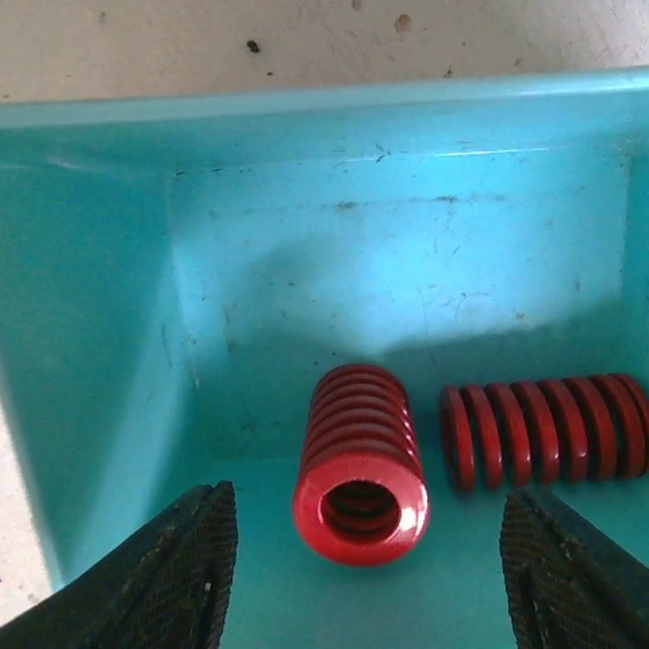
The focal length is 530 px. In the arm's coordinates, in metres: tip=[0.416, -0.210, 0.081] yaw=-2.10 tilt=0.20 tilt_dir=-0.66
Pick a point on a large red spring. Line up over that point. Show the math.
Large red spring: pixel (360, 499)
Where the gripper would land: (373, 474)
Error right in the picture ≈ -0.004 m
Error up in the picture ≈ -0.011 m
Picture right, in the arm's axes = (cos(yaw), sin(yaw)) = (cos(-2.10), sin(-2.10)) = (-0.505, -0.863)
Picture up, in the arm's axes = (-sin(yaw), cos(yaw)) = (0.863, -0.505)
Move = error right * picture right + error up * picture up = -0.004 * (-0.505, -0.863) + (-0.011) * (0.863, -0.505) = (-0.007, 0.009) m
Target = tip + move = (0.416, -0.210) + (-0.007, 0.009) = (0.409, -0.201) m
Distance to move = sqrt((-0.007)^2 + 0.009^2) = 0.011 m
Lined up already (within 0.02 m)? 0.011 < 0.02, so yes
